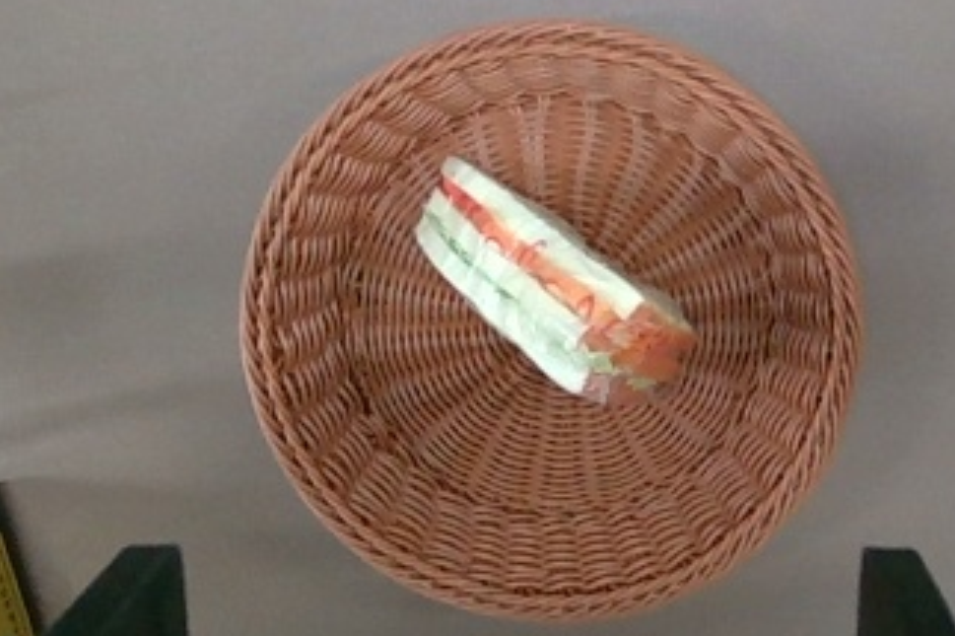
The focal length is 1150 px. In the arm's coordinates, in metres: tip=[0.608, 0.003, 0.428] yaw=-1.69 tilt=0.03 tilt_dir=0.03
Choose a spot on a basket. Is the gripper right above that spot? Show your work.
Basket: pixel (512, 495)
Spot straight below the gripper: (591, 188)
Gap right in the image ~ -0.044 m
Gap up in the image ~ -0.160 m
Image right, in the arm's axes = (cos(yaw), sin(yaw)) = (cos(-1.69), sin(-1.69)) = (-0.119, -0.993)
Image up, in the arm's axes = (-sin(yaw), cos(yaw)) = (0.993, -0.119)
Move = gap right * image right + gap up * image up = -0.044 * (-0.119, -0.993) + (-0.160) * (0.993, -0.119) = (-0.154, 0.063) m
Target = tip + move = (0.608, 0.003) + (-0.154, 0.063) = (0.454, 0.066) m
Distance to move = sqrt((-0.154)**2 + 0.063**2) = 0.166 m
Lined up (within 0.02 m)? 0.166 >= 0.02, so no
